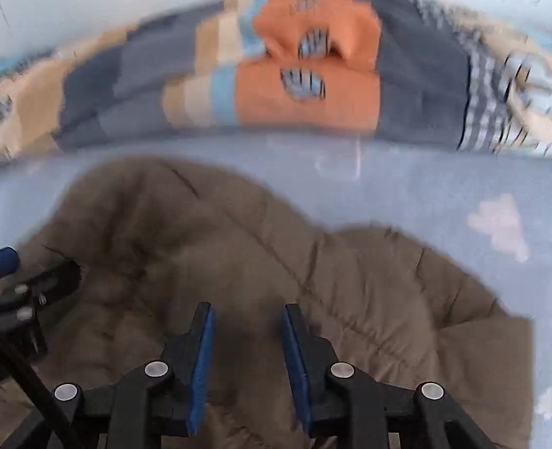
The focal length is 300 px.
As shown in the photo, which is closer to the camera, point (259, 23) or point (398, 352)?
point (398, 352)

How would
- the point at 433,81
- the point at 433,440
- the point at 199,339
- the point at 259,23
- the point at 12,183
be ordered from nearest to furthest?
the point at 433,440 < the point at 199,339 < the point at 433,81 < the point at 259,23 < the point at 12,183

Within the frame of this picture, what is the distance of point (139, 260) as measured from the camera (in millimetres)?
154

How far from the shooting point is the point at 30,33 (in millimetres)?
596

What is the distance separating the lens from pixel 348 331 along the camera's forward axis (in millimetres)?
131

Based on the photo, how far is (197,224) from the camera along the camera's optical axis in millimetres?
153

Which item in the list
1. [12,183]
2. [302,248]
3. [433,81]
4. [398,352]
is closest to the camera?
[398,352]

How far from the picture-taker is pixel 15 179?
39.7 centimetres

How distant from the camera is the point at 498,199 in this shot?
0.298 meters

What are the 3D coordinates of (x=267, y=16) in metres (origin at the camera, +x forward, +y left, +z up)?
(0.336, 0.004, 0.278)

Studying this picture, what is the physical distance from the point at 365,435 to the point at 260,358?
0.230 ft

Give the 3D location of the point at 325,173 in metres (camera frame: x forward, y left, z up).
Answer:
(0.333, -0.056, 0.057)

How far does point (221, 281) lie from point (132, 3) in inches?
33.57

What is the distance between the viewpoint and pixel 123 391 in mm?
59

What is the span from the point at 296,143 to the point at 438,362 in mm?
289

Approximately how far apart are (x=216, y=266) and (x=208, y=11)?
631mm

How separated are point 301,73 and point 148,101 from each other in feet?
0.644

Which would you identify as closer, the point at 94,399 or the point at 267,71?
the point at 94,399

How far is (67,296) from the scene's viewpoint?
0.440ft

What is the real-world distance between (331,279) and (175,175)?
0.106 m

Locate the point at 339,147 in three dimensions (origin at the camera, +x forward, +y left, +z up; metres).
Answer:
(0.356, -0.079, 0.093)

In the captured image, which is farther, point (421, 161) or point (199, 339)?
point (421, 161)

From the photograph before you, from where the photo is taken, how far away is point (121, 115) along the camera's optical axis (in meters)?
0.357
